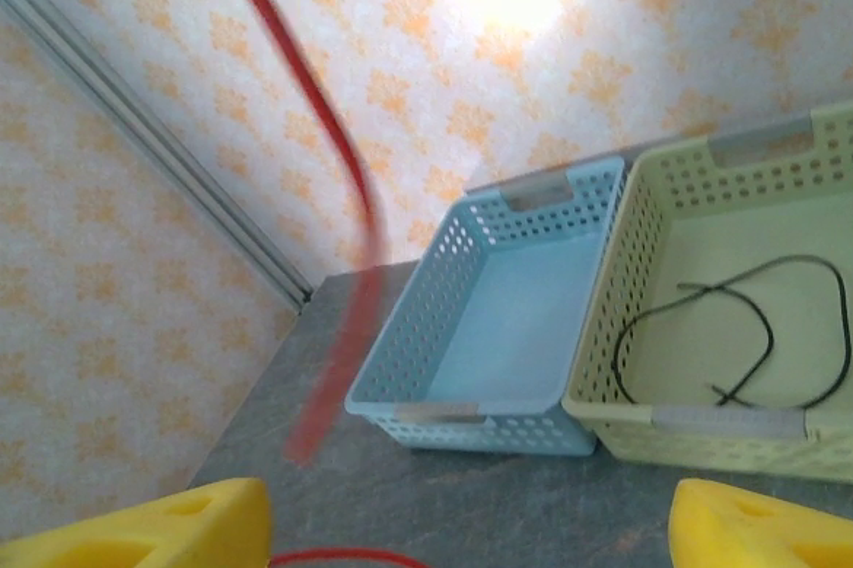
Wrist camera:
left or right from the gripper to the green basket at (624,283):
right
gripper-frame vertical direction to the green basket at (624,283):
down
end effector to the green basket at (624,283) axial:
360mm
